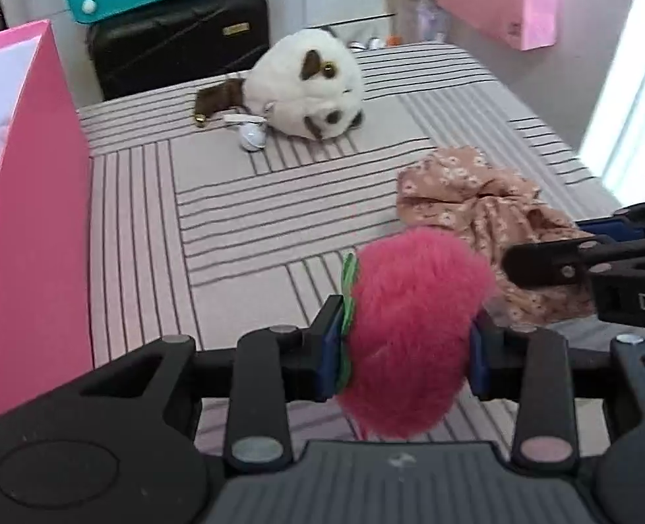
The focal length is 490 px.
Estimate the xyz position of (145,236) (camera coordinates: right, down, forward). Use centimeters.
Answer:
(-11.0, -1.3, 29.1)

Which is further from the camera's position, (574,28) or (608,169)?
(608,169)

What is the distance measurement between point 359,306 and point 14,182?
154 mm

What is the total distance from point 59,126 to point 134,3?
665 millimetres

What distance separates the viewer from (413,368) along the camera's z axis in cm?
12.7

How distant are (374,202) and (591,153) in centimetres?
71.0

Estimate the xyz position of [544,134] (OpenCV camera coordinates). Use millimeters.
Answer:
(172, -97, 347)

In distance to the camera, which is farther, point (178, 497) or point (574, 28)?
point (574, 28)

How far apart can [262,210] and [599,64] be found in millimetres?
687

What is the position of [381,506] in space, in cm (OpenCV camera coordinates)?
(0.6, 2.9, 5.3)

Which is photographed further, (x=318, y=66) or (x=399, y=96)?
(x=399, y=96)

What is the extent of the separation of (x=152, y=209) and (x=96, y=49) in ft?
2.129

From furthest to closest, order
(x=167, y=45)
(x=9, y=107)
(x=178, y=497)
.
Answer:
(x=167, y=45), (x=9, y=107), (x=178, y=497)

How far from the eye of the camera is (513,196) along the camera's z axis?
21.8 centimetres

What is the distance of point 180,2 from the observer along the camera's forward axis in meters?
0.795

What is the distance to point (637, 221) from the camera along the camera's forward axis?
0.191m

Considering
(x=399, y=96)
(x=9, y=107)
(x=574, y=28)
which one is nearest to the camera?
(x=9, y=107)

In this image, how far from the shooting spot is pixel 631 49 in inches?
24.67

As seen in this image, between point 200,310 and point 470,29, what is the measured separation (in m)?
1.019

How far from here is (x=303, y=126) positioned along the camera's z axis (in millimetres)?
314

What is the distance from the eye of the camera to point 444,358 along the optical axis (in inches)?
4.99

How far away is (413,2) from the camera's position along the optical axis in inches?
43.44

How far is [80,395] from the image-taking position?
7.7 centimetres
